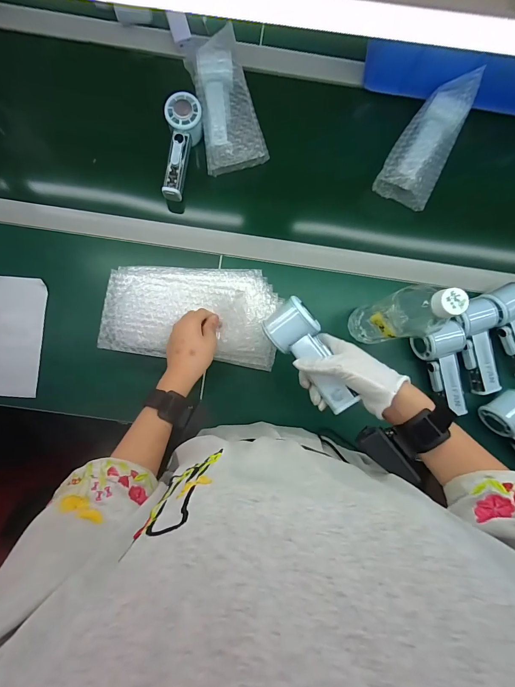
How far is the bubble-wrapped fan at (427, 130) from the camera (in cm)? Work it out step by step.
Edge pixels: (484, 66), (412, 210)
Actual size: about 26.9 cm
Size in pixels = sqrt((484 - 412)^2 + (210 - 66)^2) = 161 px
Focal length: about 320 px
Distance = focal length * actual size / size in pixels = 320 * 26.9 / 161 = 53.5 cm
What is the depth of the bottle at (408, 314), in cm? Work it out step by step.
Edge pixels: (348, 320), (469, 304)
Actual size: about 16.6 cm
Size in pixels = sqrt((469 - 348)^2 + (320 - 304)^2) = 122 px
Distance = focal length * actual size / size in pixels = 320 * 16.6 / 122 = 43.5 cm
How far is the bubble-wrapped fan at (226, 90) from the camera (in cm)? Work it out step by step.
Edge pixels: (203, 42), (240, 169)
Actual size: about 21.9 cm
Size in pixels = sqrt((240 - 203)^2 + (169 - 42)^2) = 132 px
Distance = focal length * actual size / size in pixels = 320 * 21.9 / 132 = 53.1 cm
